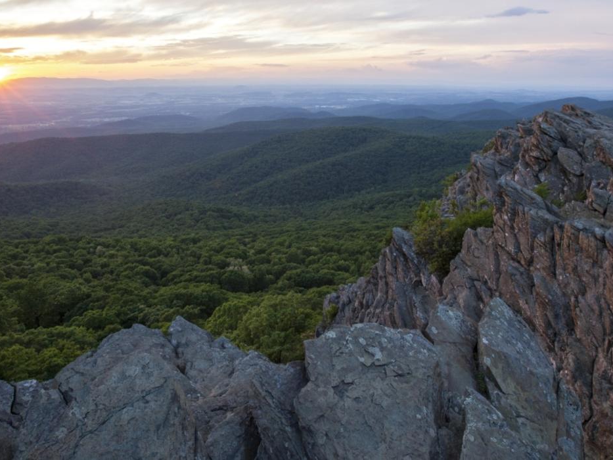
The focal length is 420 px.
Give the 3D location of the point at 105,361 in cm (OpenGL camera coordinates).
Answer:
(-560, -368, -1165)

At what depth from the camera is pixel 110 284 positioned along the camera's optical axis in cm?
5010

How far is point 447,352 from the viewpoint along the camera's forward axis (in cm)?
1084

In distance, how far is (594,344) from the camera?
13788mm

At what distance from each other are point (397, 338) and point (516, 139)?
28.5 m

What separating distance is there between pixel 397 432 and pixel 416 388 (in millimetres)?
1021

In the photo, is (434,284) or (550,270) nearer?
(550,270)

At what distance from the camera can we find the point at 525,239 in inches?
684

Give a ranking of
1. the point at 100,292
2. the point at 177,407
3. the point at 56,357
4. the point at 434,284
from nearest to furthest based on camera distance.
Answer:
the point at 177,407, the point at 434,284, the point at 56,357, the point at 100,292

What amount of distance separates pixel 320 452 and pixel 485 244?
1414 centimetres

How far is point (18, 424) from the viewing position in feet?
33.4

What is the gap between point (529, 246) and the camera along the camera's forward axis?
1707cm

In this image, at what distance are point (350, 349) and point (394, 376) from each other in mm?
1119

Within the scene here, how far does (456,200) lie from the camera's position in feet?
103

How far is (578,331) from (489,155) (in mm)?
21636

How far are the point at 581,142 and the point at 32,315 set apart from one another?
5118 cm

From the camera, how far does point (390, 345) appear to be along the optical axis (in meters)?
9.32

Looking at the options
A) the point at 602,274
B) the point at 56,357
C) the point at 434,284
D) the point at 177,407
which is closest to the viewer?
the point at 177,407

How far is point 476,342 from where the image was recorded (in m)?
11.4

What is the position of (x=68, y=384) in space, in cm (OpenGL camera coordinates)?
(-602, -389, -1055)

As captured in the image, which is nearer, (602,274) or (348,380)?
(348,380)

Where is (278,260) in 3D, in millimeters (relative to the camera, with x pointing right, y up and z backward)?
(-3990, -4340, -59054)

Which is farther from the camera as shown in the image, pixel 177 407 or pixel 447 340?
pixel 447 340
